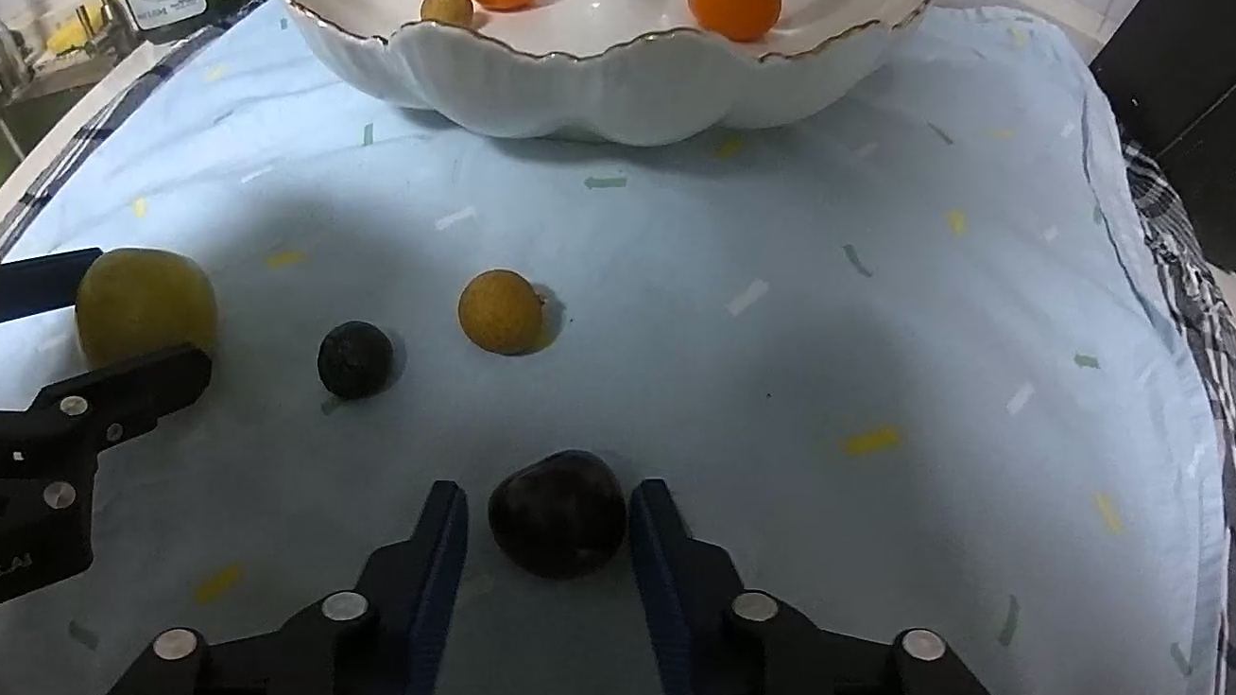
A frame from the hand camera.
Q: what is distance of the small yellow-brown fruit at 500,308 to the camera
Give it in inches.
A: about 5.9 inches
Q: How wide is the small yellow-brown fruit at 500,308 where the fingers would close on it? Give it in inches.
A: about 0.9 inches
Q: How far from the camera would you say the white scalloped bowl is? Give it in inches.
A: about 5.1 inches
